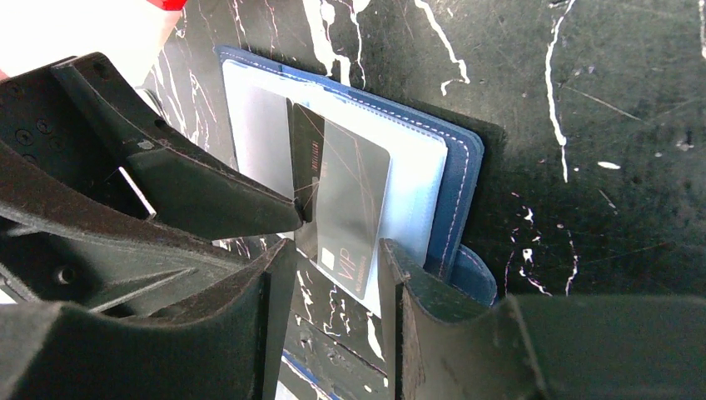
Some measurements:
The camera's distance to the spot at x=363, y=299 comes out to 180 mm.
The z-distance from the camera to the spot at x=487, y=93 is 103 mm.
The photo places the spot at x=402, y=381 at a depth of 87 mm.
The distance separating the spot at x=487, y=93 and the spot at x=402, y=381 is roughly 80 mm.
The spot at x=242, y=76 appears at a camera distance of 187 mm.
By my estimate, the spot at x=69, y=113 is 153 mm from the camera.
